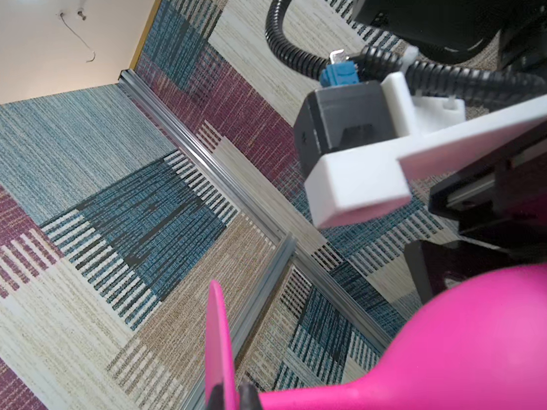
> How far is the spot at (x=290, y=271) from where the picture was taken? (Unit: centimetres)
83.6 centimetres
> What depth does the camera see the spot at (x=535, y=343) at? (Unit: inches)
4.2 inches
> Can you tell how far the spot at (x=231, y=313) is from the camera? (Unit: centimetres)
64.7 centimetres
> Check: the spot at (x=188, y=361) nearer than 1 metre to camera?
yes
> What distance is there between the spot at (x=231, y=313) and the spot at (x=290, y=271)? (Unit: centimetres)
23.1 centimetres
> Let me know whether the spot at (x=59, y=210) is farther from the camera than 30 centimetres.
yes
